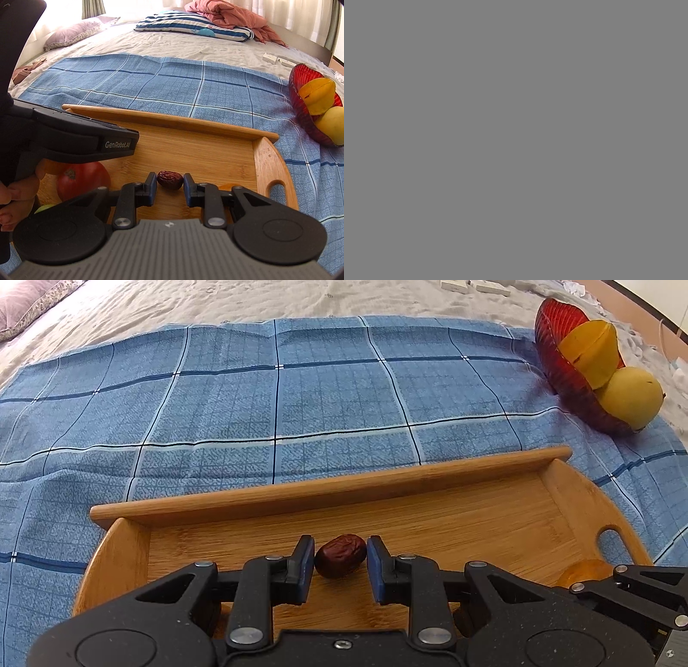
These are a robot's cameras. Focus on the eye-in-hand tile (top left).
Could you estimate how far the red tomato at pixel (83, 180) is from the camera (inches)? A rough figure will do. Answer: 5
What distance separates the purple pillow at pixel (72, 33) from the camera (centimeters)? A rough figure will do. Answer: 84
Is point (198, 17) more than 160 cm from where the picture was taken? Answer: No.
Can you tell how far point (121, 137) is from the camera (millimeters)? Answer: 101
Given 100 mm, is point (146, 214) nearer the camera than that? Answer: No.
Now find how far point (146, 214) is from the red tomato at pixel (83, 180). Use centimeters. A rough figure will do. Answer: 7
